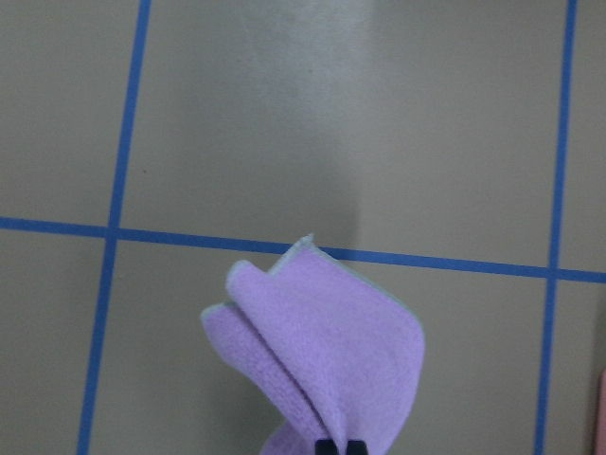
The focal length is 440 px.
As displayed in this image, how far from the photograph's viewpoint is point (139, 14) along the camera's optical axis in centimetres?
39.3

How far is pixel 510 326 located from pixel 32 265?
42.6 cm

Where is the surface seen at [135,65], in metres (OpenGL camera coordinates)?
(-0.150, 0.143, -0.390)

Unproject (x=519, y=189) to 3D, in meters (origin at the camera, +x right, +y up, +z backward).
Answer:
(0.200, 0.034, -0.407)

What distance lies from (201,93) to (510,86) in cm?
28.8

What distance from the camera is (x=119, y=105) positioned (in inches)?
15.24

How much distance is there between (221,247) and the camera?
0.39m

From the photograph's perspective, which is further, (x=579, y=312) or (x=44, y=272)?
(x=579, y=312)

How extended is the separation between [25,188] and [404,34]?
36.7 centimetres

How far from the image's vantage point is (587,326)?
0.41 metres

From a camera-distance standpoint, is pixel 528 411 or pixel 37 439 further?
pixel 528 411

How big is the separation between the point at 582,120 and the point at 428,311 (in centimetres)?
23.5

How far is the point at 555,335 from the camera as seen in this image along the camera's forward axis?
0.40 metres

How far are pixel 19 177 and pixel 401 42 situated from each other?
0.36 meters

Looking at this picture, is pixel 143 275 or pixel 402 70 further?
pixel 402 70

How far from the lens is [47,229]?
0.38m

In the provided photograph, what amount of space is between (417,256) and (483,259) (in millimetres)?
62

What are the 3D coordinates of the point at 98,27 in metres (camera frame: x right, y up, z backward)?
(-0.183, 0.177, -0.390)

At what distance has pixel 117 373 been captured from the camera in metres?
0.37

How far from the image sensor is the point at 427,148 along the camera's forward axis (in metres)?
0.40

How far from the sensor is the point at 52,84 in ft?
1.26
